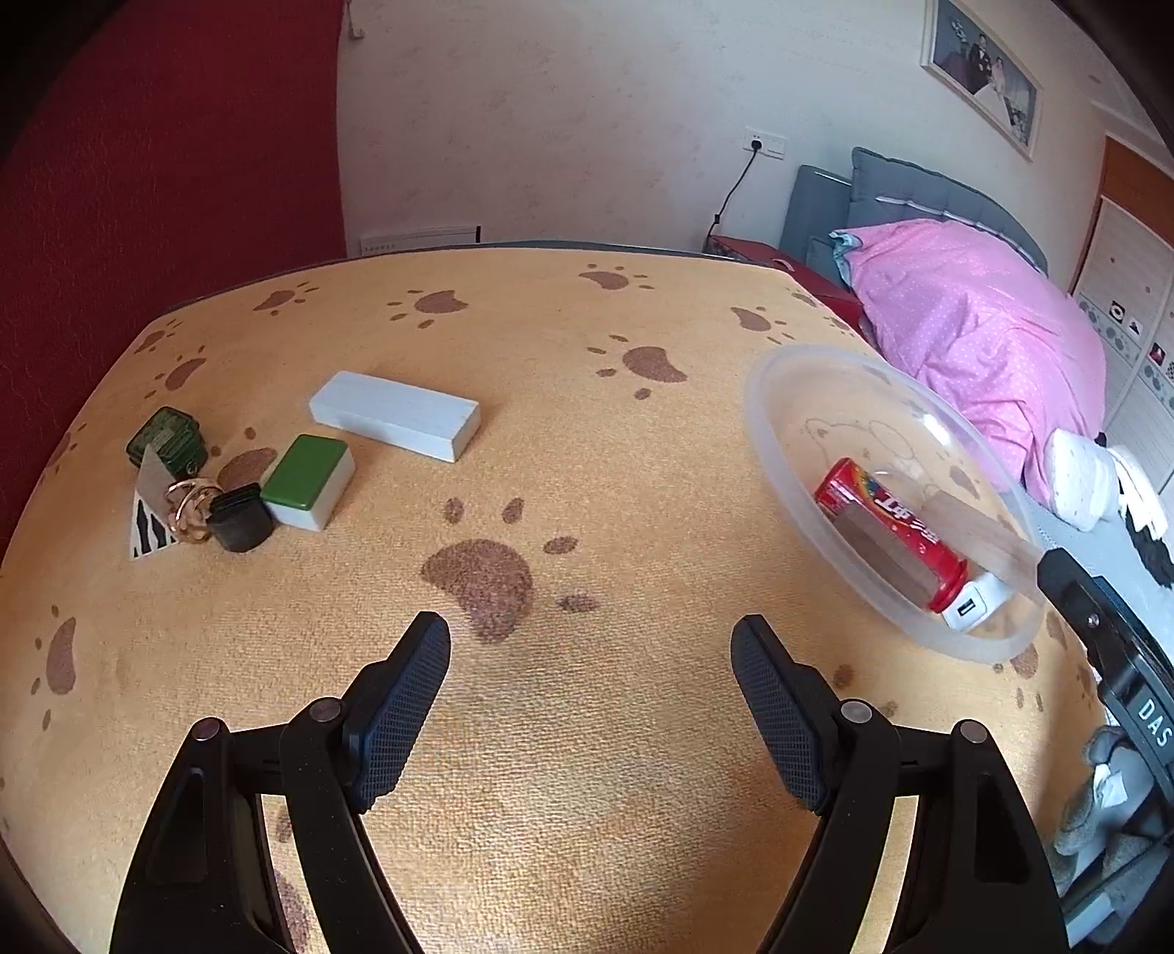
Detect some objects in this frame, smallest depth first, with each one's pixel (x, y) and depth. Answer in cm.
- black plastic cap: [239, 519], 14.8 cm
- green and white block: [304, 491], 16.1 cm
- green plastic object: [301, 475], 16.5 cm
- red candy tube: [847, 484], 18.9 cm
- white rectangular box: [436, 425], 19.8 cm
- clear plastic bowl: [808, 408], 27.1 cm
- gray bed headboard: [880, 190], 104.5 cm
- red nightstand: [841, 301], 108.5 cm

